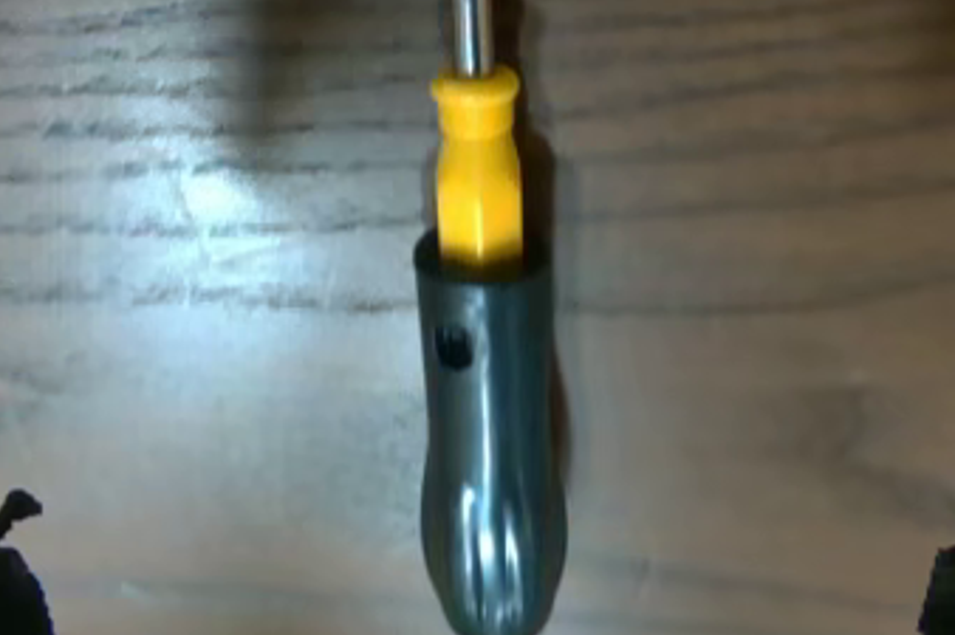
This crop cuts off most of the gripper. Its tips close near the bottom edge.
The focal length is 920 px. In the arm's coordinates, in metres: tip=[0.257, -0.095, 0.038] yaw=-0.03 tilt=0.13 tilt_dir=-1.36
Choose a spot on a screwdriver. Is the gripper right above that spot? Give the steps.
Screwdriver: at (493, 495)
Going straight down, the gripper lands at: (466, 408)
Error right in the picture ≈ 0.003 m
Error up in the picture ≈ -0.016 m
Picture right, in the arm's axes = (cos(yaw), sin(yaw)) = (cos(-0.03), sin(-0.03)) = (1.000, -0.030)
Picture up, in the arm's axes = (-sin(yaw), cos(yaw)) = (0.030, 1.000)
Move = error right × picture right + error up × picture up = 0.003 × (1.000, -0.030) + (-0.016) × (0.030, 1.000) = (0.003, -0.016) m
Target = tip + move = (0.257, -0.095) + (0.003, -0.016) = (0.260, -0.111) m
Distance to move = √(0.003² + (-0.016)²) = 0.016 m
Lined up (within 0.02 m)? 0.016 < 0.02, so yes
